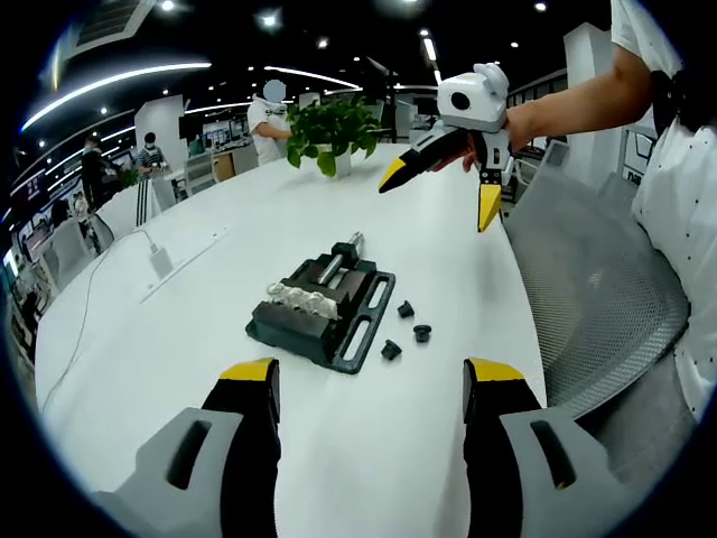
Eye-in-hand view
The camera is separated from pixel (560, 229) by 27.8 centimeters.
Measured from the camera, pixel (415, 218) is 48.4 centimeters away.
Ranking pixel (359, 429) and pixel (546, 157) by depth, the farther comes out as pixel (546, 157).
